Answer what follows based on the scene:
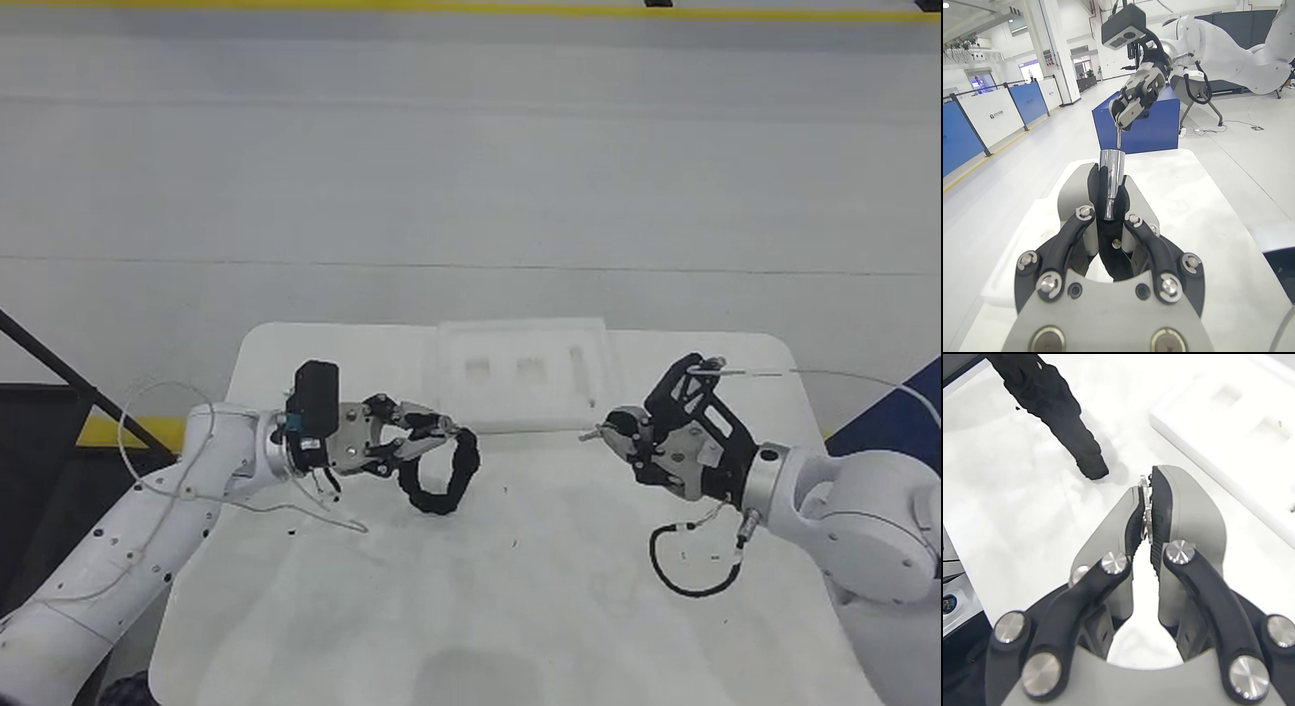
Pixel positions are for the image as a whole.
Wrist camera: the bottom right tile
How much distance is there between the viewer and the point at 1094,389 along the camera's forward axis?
1.602 ft

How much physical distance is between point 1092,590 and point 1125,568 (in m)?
0.01

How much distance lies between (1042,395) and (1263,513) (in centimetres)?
30.1

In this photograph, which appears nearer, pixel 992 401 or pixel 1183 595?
pixel 1183 595

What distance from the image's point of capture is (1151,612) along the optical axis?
0.39 metres

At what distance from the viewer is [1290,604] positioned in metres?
0.34

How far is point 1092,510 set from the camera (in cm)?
43.9

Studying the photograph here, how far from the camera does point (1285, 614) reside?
13.55 inches

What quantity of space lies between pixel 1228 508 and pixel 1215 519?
12.44 inches

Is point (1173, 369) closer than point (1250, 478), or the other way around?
point (1250, 478)

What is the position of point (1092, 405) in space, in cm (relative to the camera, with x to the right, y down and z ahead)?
(-5.4, -22.8, 48.2)

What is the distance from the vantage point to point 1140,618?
39.1 cm

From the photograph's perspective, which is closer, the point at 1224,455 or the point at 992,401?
the point at 1224,455

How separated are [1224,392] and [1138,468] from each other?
185 mm

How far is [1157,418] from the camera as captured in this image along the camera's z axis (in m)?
0.40

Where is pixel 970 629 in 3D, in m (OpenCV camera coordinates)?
(-0.363, 0.237, 0.744)

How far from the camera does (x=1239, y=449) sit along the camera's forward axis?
0.37 meters
